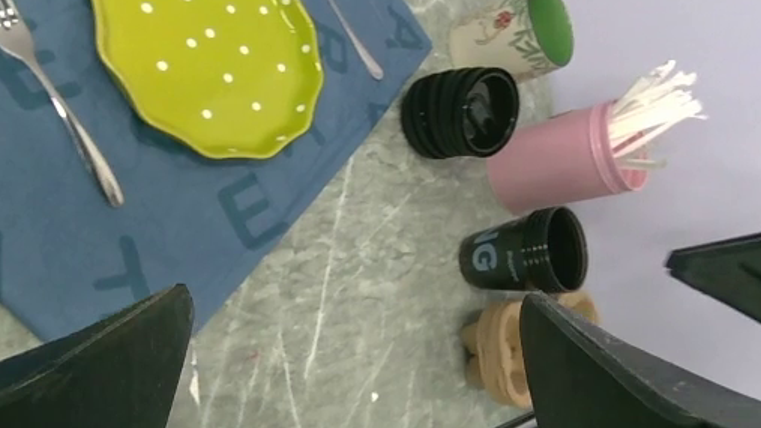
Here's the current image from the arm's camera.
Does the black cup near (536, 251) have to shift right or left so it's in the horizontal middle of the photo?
left
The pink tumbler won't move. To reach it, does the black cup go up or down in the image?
up
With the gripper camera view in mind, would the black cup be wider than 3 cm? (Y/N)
Y
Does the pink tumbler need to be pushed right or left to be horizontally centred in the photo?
left
